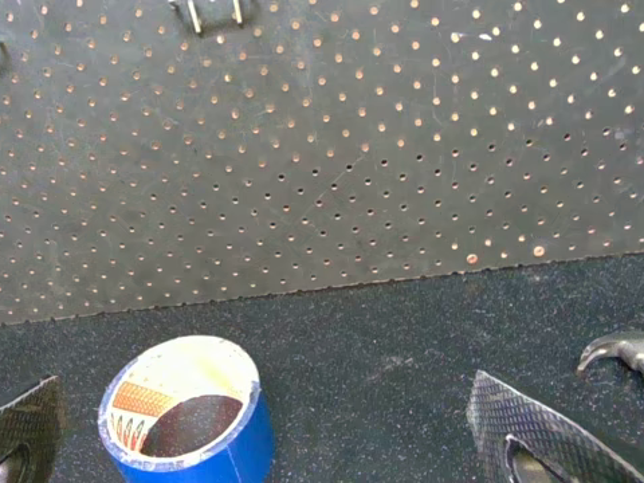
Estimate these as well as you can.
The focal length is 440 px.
In the picture, is moving to the tape roll from the centre a move away from or towards the left edge? -> towards
Of the gripper's left or right sides in the wrist camera view, which one lacks the tape roll? -> right
